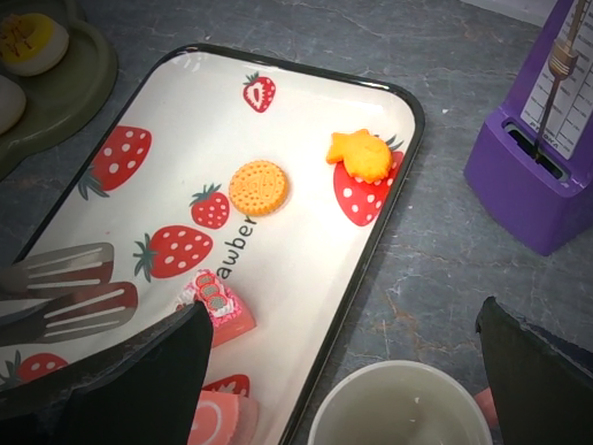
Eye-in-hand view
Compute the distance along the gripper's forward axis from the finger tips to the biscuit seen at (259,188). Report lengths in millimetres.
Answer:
Approx. 210 millimeters
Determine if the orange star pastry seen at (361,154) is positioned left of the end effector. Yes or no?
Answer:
No
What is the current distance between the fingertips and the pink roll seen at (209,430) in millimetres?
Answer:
Approx. 187 millimeters
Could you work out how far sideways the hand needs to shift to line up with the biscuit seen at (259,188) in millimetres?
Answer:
Left 70 millimeters
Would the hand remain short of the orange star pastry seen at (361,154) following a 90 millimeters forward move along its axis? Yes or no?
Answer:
Yes
